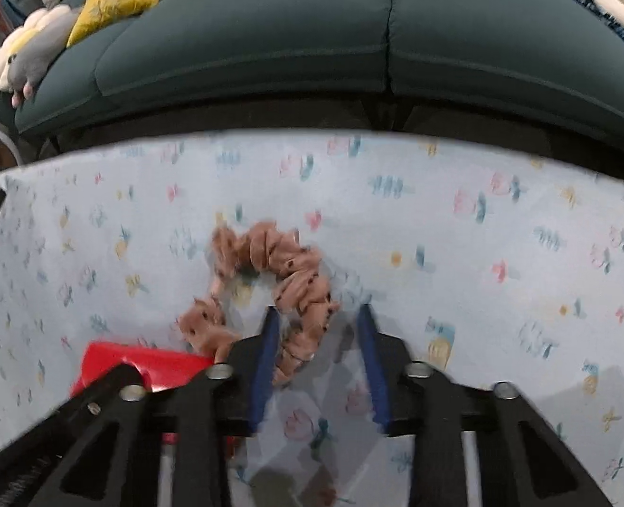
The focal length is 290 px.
Could you estimate how far the point at (x=303, y=93) is from the camera? Tell me briefly. Estimated at 53.9 cm.
Tell me the distance between the point at (x=395, y=169) and the point at (x=174, y=51). Tell me briefly. Approximately 55.7 cm.
Estimate the distance between the camera and the point at (x=263, y=24). Tell me briefly. I'd say 38.9 cm.
Range to the point at (x=129, y=432)? Tell me briefly. Its depth is about 5.5 cm.
Estimate the camera's range to the point at (x=174, y=51). Tell me briefly. Maybe 43.6 cm.
Checking: how far is the point at (x=395, y=169) from my camera right now? Tell me briefly. 15.0 cm or so.
Tell me the distance from the viewpoint to the point at (x=288, y=378). Tell me briefly. Looks like 11.8 cm.
I want to know how far the point at (x=365, y=258) is from the camera. Tell me briefly. About 13.7 cm.
